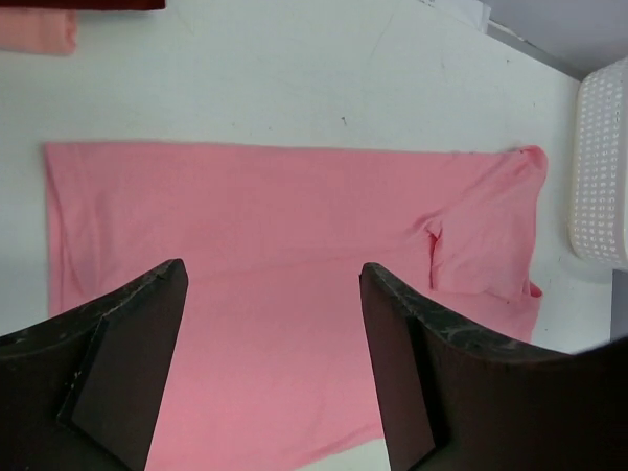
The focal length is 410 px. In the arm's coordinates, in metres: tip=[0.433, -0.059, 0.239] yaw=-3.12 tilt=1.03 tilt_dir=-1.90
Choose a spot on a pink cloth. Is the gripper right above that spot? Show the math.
Pink cloth: pixel (20, 29)
Spot straight below the gripper: (151, 255)
Gap right in the picture ≈ -0.097 m
Gap up in the picture ≈ 0.158 m
Picture right, in the arm's axes = (cos(yaw), sin(yaw)) = (cos(-3.12), sin(-3.12)) = (-1.000, -0.022)
Picture up, in the arm's axes = (-sin(yaw), cos(yaw)) = (0.022, -1.000)
Move = gap right × picture right + gap up × picture up = -0.097 × (-1.000, -0.022) + 0.158 × (0.022, -1.000) = (0.100, -0.156) m
New position = tip + move = (0.433, -0.059) + (0.100, -0.156) = (0.533, -0.215) m
Length of the move = √(0.100² + (-0.156)²) = 0.185 m
Lined up (within 0.02 m)? 0.185 ≥ 0.02, so no
